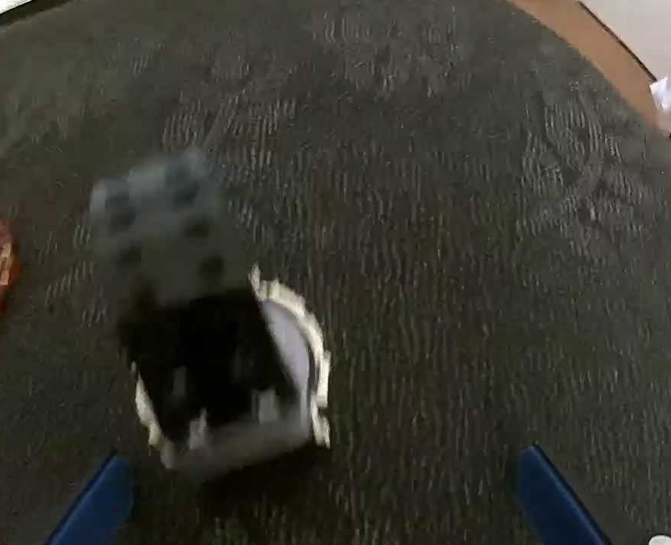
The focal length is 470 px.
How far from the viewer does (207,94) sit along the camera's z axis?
18.5 cm

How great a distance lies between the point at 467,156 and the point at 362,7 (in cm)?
12.7

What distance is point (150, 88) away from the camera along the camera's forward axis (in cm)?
18.9

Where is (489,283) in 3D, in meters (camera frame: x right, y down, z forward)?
(0.047, 0.003, 0.137)

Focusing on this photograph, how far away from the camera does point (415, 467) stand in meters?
0.11

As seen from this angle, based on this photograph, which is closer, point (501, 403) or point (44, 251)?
point (501, 403)

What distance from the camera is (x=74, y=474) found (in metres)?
0.10

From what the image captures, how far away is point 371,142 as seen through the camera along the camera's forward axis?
168 mm

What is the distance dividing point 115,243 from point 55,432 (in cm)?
8.1

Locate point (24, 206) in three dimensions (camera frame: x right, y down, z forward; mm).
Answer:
(-123, -30, 155)

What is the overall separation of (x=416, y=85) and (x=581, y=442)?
15.3 centimetres

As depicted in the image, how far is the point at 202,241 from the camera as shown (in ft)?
0.23

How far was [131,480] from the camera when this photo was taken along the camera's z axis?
10.3cm

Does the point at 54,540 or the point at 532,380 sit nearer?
the point at 54,540

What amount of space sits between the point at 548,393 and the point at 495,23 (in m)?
0.21

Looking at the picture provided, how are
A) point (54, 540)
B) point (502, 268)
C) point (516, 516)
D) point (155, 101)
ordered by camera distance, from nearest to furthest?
point (54, 540) → point (516, 516) → point (502, 268) → point (155, 101)

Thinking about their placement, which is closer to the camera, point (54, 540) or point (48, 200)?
point (54, 540)

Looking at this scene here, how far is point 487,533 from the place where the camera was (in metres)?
0.10

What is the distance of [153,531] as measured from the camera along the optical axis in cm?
9.8

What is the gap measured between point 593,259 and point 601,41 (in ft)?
4.56

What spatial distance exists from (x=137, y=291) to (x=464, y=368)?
90 millimetres

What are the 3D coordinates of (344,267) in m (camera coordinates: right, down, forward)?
(0.003, -0.001, 0.139)

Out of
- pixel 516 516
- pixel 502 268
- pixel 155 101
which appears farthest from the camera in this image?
pixel 155 101
